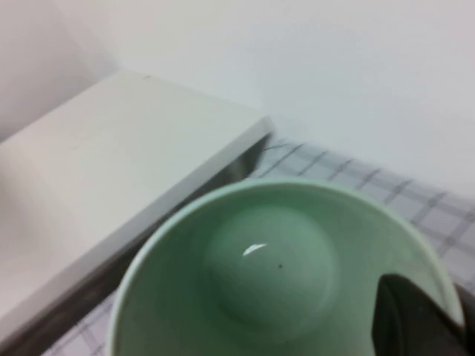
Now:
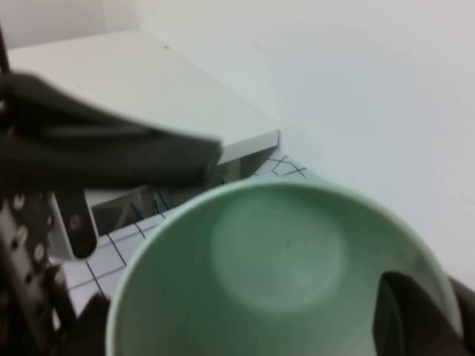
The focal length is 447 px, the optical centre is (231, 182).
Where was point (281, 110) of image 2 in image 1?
[187, 130]
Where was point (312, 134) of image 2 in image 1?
[219, 143]
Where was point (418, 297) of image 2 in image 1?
on the gripper
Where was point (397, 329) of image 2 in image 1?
on the gripper
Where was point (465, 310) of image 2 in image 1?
on the gripper
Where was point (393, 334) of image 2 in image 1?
on the gripper
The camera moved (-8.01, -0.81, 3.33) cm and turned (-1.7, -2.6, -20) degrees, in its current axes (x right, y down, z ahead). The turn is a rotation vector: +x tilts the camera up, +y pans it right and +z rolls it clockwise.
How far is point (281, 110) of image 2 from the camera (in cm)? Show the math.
Match in image 1: (187, 130)
Lens distortion: small
Without the rotation = (187, 130) rotated by (1.7, 2.6, 20) degrees = (230, 108)
Disparity in x = 230 - 281 = -51 px
Pixels from centre = 230 - 231 = -1 px
Depth = (focal length × move right - pixels from centre × move ahead) / disparity = (447 × (-8.01) - (-1) × 3.33) / (-51) = (-3580.47 - (-3.33)) / (-51) = -3577.14 / (-51) = 70.1 cm
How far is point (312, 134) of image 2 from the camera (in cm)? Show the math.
Match in image 1: (219, 143)
Lens distortion: small
Without the rotation = (219, 143) rotated by (1.7, 2.6, 20) degrees = (255, 132)
Disparity in x = 255 - 312 = -57 px
Pixels from centre = 255 - 231 = 24 px
Depth = (focal length × move right - pixels from centre × move ahead) / disparity = (447 × (-8.01) - 24 × 3.33) / (-57) = (-3580.47 - 79.92) / (-57) = -3660.39 / (-57) = 64.2 cm
